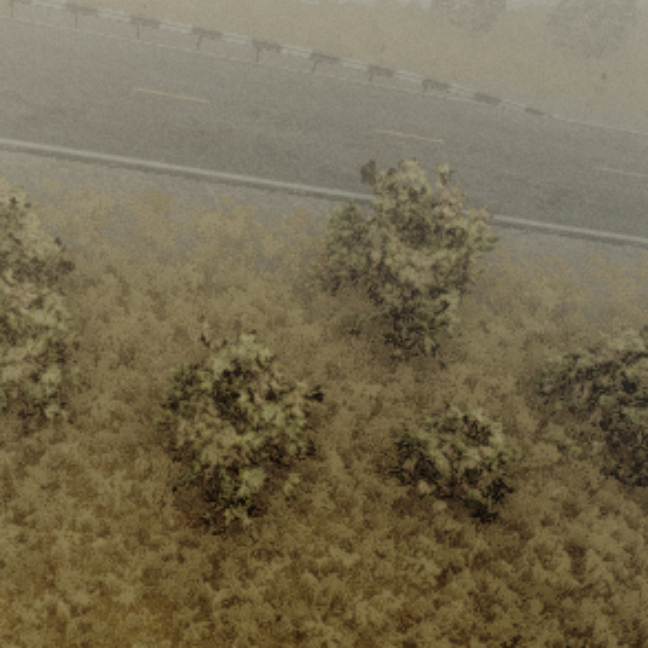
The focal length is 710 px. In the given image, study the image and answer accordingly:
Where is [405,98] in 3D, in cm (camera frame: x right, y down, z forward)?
(263, -768, 2444)

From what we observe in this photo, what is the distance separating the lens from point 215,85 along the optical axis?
21.5m

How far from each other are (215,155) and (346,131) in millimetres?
4647

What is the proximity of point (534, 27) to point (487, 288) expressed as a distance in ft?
70.1

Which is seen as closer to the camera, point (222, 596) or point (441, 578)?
point (222, 596)

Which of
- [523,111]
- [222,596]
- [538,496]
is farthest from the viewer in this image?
[523,111]

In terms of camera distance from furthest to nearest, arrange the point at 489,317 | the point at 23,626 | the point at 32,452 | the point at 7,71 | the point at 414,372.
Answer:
the point at 7,71, the point at 489,317, the point at 414,372, the point at 32,452, the point at 23,626

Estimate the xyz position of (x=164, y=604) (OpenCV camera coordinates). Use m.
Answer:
(-2.39, 4.13, 10.24)

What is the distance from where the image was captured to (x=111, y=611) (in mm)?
9940

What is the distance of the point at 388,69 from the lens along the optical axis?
24.4 metres

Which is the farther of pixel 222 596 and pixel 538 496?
pixel 538 496

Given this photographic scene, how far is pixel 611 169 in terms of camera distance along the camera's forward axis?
24207 mm

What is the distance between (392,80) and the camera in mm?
25800

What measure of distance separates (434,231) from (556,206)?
28.9ft

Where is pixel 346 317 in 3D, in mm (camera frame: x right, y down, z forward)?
(402, -158, 15825)

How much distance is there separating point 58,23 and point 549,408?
1914cm

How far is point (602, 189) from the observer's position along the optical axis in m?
23.0

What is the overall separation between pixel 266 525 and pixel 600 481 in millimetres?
6713

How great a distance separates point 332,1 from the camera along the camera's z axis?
29.3 metres

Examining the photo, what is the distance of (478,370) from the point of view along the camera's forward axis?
15397 mm

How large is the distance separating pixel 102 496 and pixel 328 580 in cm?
382

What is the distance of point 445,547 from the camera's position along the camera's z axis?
12081mm

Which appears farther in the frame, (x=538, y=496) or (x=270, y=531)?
(x=538, y=496)
